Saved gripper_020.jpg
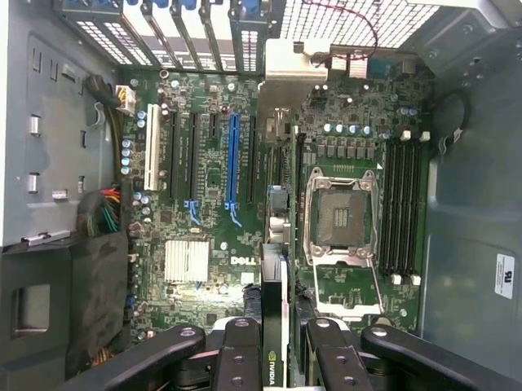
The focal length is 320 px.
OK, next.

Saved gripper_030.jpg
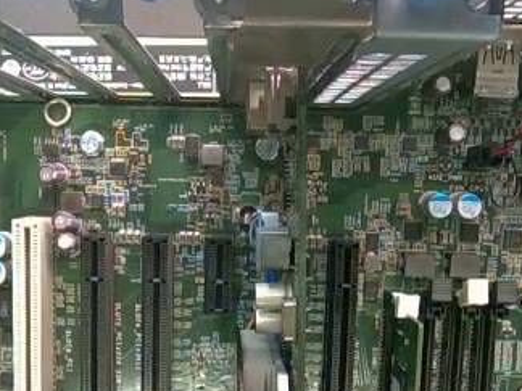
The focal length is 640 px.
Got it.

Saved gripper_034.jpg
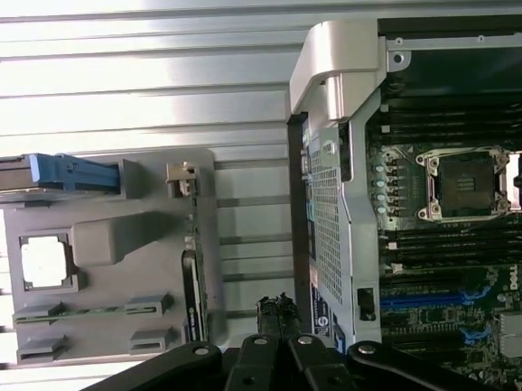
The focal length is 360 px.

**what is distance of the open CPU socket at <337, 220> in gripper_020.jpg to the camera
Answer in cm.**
roughly 33.6 cm

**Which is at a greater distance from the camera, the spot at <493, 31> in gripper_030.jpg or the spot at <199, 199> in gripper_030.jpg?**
the spot at <199, 199> in gripper_030.jpg

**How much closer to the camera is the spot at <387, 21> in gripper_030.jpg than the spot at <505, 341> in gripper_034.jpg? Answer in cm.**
25.6 cm

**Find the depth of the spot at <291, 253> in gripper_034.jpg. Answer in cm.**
roughly 37.6 cm

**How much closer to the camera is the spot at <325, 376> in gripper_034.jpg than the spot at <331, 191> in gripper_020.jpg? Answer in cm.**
25.1 cm

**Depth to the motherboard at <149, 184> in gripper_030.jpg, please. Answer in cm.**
roughly 21.2 cm

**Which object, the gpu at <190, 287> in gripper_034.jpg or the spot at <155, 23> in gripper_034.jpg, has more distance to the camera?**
the spot at <155, 23> in gripper_034.jpg

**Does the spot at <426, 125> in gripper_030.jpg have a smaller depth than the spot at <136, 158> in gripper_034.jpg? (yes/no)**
yes

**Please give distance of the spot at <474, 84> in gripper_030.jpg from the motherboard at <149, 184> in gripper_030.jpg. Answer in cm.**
roughly 10.8 cm

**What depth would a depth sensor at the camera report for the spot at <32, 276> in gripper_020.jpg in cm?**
roughly 19.9 cm

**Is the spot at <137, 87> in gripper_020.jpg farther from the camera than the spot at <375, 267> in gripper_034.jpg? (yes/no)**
yes

